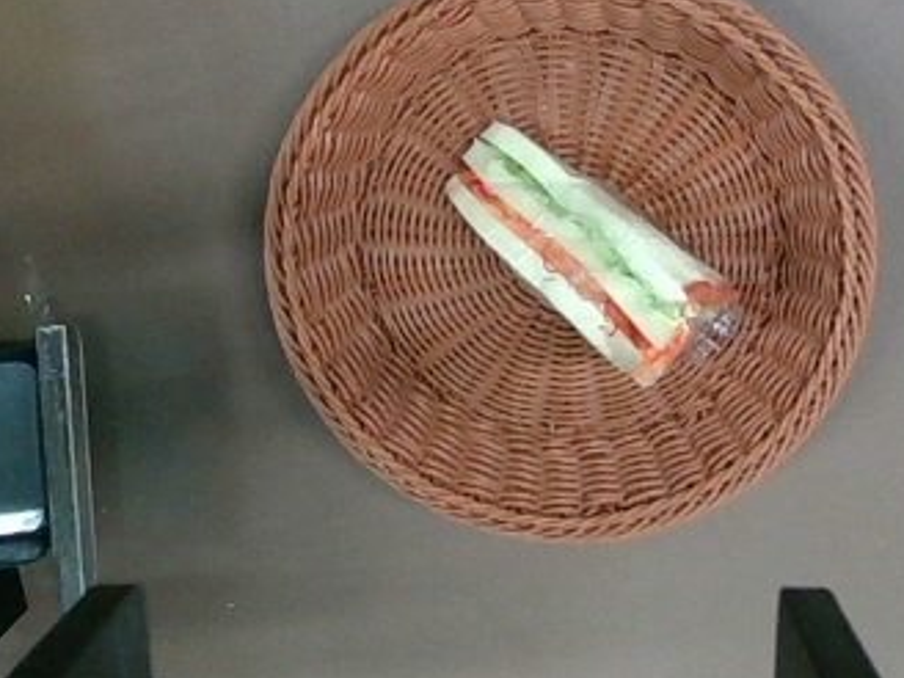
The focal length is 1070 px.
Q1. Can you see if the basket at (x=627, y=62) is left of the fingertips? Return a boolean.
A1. false

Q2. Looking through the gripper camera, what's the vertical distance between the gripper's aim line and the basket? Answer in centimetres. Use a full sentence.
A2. In gripper coordinates, the vertical delta from the gripper's pointing axis to the basket is 8.9 centimetres up.

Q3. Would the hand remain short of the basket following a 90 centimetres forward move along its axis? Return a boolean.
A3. false

